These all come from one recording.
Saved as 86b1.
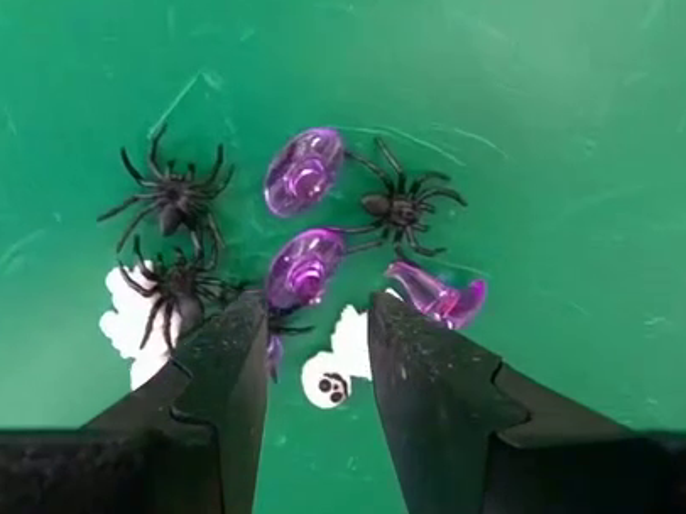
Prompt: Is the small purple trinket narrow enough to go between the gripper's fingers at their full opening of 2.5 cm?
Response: Yes.

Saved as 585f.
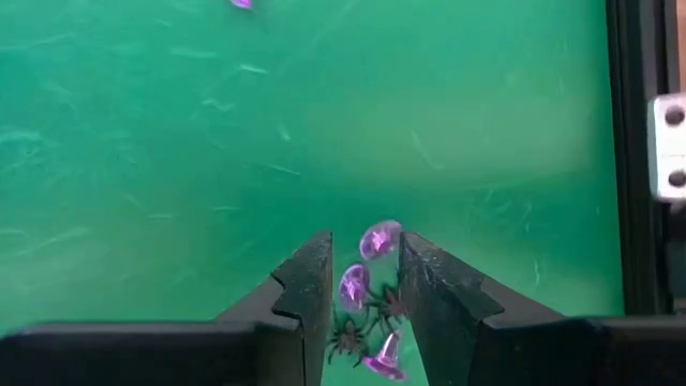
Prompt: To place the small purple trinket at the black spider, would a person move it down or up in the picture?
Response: Down.

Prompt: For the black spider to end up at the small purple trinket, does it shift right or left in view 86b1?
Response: Right.

